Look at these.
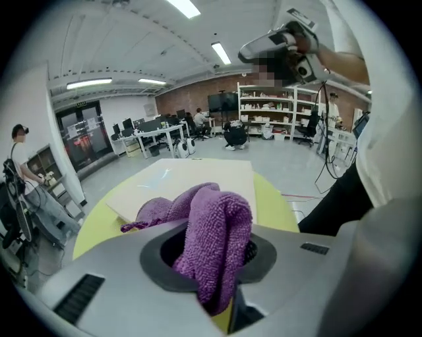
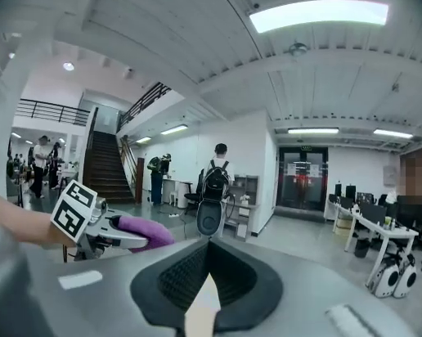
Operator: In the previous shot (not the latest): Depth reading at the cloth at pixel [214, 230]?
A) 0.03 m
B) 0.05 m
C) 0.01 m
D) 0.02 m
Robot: B
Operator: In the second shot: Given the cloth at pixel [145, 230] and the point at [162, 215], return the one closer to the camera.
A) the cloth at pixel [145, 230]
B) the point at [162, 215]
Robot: A
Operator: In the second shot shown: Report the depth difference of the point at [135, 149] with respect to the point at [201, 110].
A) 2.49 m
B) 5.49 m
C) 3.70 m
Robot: A
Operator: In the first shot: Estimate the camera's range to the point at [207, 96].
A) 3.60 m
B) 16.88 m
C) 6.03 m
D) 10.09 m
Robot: A
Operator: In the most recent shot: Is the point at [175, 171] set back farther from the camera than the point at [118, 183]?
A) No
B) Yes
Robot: B
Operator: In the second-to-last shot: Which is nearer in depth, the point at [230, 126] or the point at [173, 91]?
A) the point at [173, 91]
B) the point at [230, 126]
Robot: B
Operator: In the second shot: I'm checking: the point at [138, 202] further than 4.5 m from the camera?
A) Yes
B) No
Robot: B
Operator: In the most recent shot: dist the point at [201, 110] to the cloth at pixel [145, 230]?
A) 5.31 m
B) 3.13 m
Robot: B
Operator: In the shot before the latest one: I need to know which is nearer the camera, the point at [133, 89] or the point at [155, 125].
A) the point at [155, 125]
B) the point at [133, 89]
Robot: A
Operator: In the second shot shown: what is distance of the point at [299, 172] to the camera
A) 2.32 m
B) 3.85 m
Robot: B
